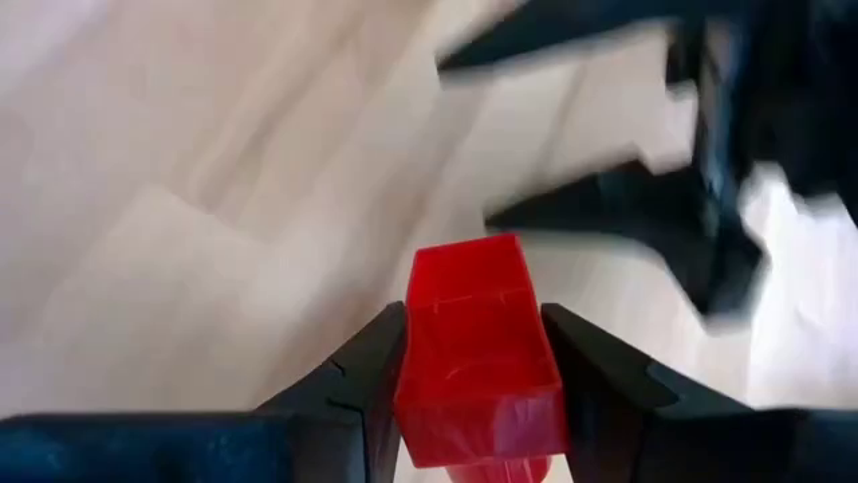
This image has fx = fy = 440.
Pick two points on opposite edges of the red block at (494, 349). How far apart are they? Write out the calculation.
Real span ≈ 2.8 cm
Endpoints: (403, 365), (547, 341)
Apparent span = √((547 - 403)² + (365 - 341)²) = 146 px
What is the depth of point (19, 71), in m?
0.142
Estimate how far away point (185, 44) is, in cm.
16.6
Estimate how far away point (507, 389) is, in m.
0.075
